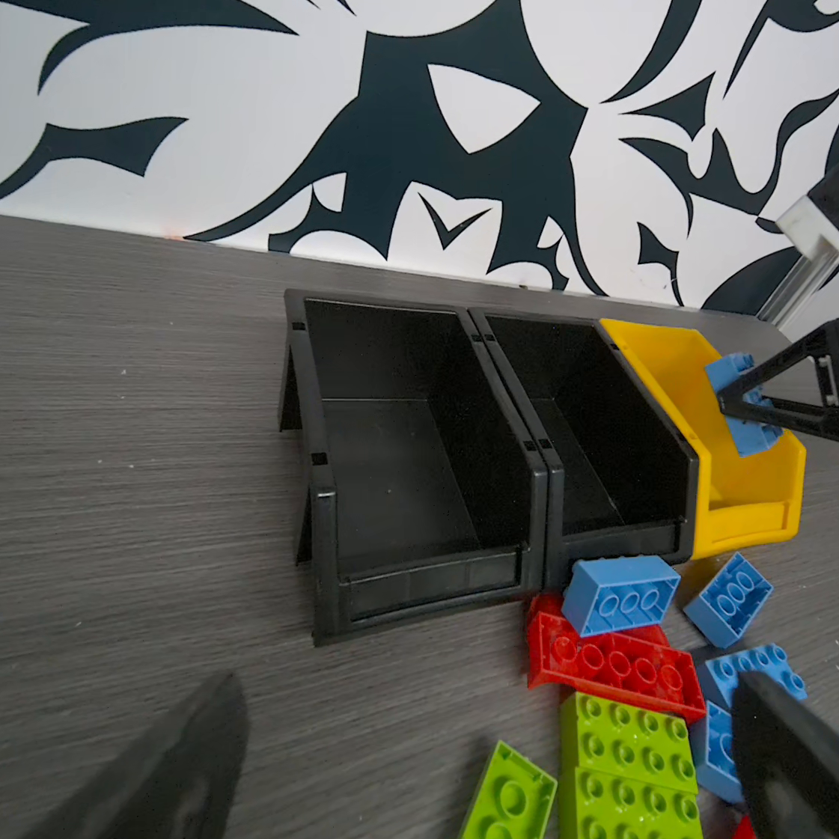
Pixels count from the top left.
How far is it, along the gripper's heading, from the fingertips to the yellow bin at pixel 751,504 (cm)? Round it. 27
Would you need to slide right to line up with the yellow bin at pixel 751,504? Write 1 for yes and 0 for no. 1
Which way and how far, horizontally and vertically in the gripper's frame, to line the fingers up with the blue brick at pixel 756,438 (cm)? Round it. right by 20 and down by 8
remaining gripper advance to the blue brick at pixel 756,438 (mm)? 242
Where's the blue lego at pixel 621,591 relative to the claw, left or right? right
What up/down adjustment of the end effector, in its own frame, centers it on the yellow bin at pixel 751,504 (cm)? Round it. down by 15
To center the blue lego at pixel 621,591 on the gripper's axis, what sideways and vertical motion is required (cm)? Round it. right by 8 and down by 12
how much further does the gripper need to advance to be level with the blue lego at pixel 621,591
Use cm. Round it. 15
